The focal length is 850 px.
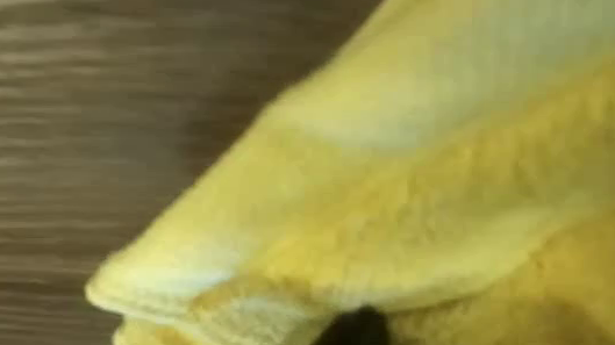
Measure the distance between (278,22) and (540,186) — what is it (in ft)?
0.138

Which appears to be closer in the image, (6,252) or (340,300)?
(340,300)

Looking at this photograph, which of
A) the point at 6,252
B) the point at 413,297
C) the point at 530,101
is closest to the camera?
the point at 530,101

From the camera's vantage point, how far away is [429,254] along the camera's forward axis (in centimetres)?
13.1

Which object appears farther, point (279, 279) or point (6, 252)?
point (6, 252)

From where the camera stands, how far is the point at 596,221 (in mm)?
121

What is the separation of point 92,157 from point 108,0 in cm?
3.7

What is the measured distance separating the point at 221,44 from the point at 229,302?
0.167 ft

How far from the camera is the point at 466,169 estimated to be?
0.119 m

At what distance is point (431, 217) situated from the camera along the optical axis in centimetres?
12.6

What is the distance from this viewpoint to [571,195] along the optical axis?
0.116 m

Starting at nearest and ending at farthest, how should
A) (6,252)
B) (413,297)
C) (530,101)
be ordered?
(530,101) < (413,297) < (6,252)

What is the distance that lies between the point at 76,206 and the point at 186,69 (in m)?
0.050

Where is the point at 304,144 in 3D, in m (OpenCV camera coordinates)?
(0.000, -0.004, 0.128)

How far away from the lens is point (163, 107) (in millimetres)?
139

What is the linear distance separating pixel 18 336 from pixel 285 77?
128 millimetres

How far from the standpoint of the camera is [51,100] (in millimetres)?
147

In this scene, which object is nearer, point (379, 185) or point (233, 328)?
point (379, 185)

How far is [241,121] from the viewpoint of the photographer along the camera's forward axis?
5.31 inches

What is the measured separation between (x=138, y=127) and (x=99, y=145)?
0.037 feet

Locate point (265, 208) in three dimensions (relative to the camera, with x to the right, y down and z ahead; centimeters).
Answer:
(-0.6, 0.6, 14.0)

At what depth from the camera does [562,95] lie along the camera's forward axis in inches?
4.20

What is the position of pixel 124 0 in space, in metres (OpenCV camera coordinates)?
(-0.025, -0.024, 0.125)
